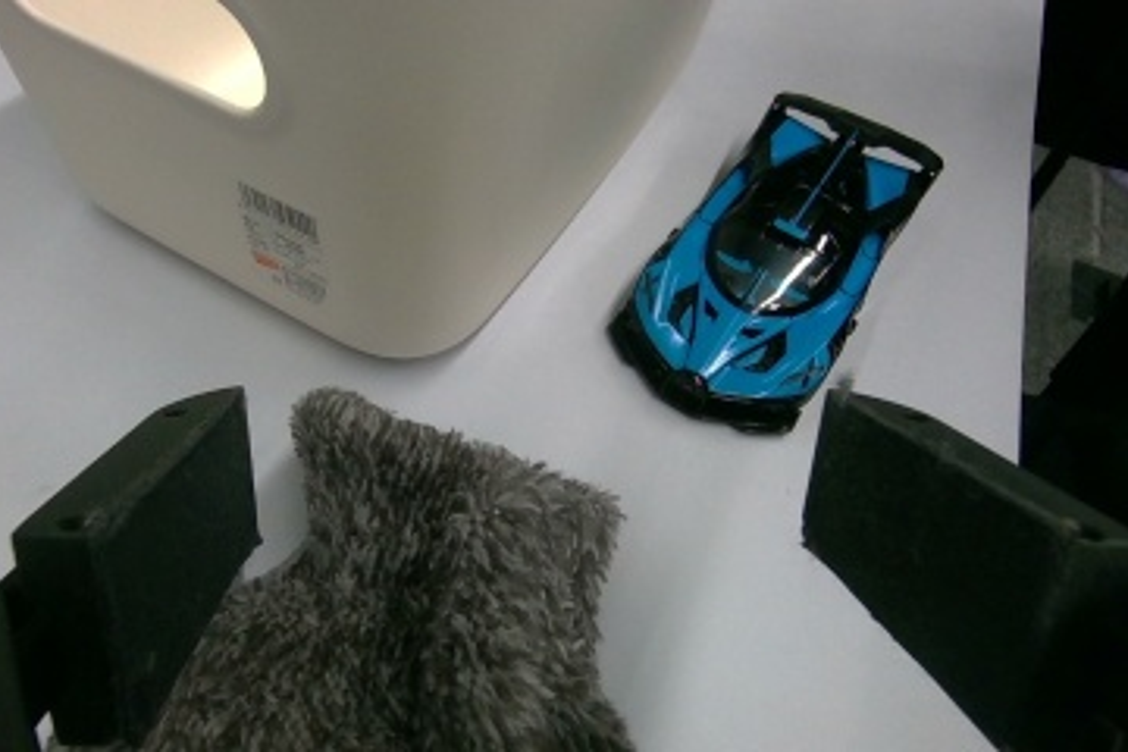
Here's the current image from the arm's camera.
From this photo, how wide is the blue toy car?
1. 2.5 inches 2. 3.8 inches
Answer: 1
Which of the two, the fuzzy grey fabric or the blue toy car, is further from the camera?
1. the blue toy car 2. the fuzzy grey fabric
Answer: 1
